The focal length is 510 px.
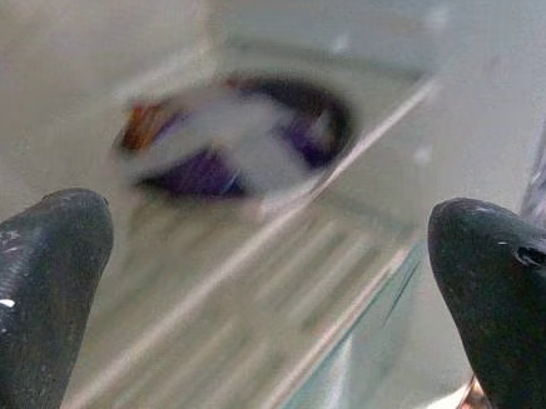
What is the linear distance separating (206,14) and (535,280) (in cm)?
50.1

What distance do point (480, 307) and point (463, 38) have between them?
0.344m

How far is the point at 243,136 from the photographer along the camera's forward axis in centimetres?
31.3

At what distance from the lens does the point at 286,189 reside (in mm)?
279

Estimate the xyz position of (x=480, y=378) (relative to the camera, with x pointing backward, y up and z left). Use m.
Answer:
(-0.089, -0.030, -0.035)

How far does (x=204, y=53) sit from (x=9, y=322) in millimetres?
517

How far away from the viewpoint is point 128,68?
48.4 centimetres

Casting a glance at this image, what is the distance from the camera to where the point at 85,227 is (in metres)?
0.087

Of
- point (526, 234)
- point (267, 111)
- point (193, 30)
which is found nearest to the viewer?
point (526, 234)

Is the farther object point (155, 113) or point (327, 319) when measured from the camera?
point (327, 319)

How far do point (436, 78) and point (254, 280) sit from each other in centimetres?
23.9

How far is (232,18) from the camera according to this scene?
49.7 cm

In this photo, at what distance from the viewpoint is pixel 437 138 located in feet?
1.469

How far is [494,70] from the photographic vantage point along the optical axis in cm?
38.5

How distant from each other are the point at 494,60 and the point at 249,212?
0.235m

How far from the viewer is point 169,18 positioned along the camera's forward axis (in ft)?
1.650

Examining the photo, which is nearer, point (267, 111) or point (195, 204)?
point (195, 204)

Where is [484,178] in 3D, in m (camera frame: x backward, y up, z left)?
(-0.449, 0.023, -0.182)

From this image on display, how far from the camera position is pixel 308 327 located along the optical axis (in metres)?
0.441

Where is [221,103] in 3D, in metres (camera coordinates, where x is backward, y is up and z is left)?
(-0.352, 0.071, 0.037)

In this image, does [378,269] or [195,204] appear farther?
[378,269]

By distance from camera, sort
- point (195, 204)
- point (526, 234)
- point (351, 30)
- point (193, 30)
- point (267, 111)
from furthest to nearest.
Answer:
point (193, 30)
point (351, 30)
point (267, 111)
point (195, 204)
point (526, 234)

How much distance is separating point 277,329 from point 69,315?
37.3 centimetres
